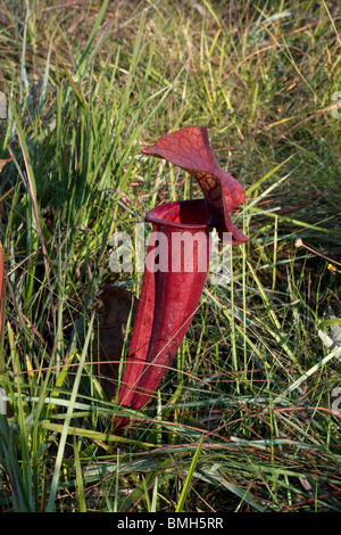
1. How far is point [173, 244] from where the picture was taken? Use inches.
About 23.0 inches.
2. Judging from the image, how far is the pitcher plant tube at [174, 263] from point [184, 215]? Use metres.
About 0.055 metres.
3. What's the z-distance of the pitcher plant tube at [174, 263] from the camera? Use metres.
About 0.590 metres.
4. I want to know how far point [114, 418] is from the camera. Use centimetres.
About 63.7 centimetres.
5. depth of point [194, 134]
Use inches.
About 22.4 inches.
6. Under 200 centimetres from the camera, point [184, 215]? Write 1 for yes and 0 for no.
1
